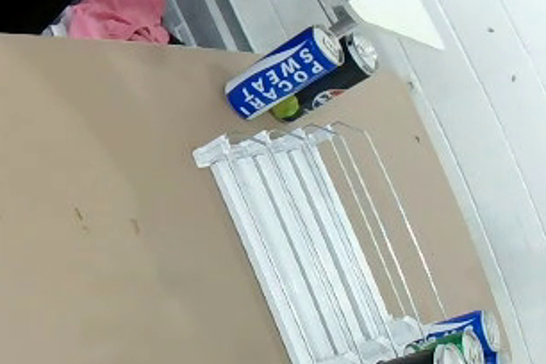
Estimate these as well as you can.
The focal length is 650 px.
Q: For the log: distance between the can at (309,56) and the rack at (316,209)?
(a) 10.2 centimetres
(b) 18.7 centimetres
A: (b) 18.7 centimetres
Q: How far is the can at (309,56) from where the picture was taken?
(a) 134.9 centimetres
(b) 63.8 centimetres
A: (b) 63.8 centimetres
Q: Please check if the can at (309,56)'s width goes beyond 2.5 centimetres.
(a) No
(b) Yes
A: (b) Yes
